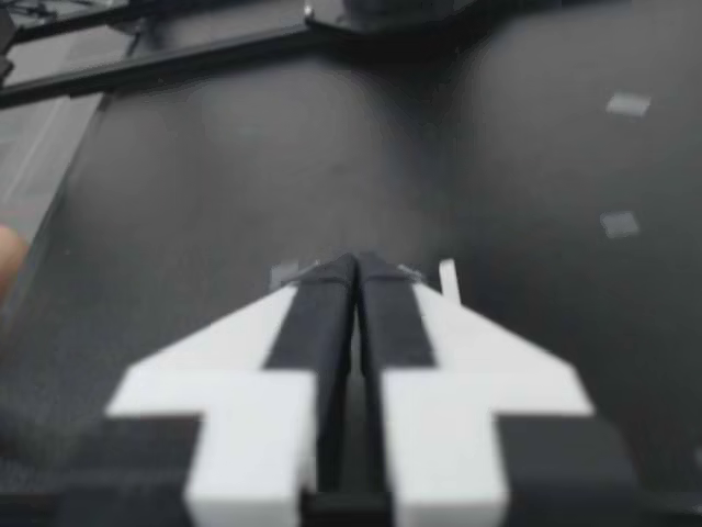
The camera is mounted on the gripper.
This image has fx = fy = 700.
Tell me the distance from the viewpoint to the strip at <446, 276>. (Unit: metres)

0.421

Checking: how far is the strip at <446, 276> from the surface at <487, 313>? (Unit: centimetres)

3.7

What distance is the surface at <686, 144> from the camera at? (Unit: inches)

18.0

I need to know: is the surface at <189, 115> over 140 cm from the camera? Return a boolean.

False

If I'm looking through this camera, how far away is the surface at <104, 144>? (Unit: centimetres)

64.0

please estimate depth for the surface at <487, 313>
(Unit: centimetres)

39.8

